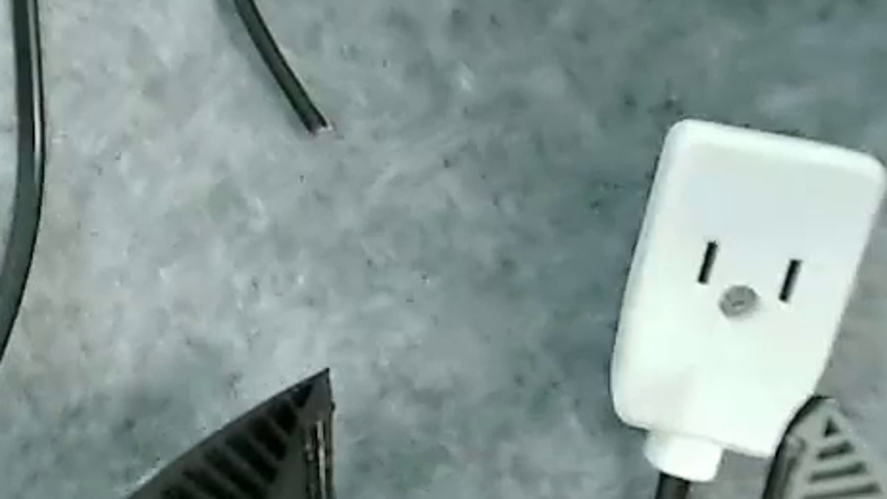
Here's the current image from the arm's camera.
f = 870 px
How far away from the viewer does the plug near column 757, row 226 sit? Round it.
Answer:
about 13 cm
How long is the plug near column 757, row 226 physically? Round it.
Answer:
about 6 cm
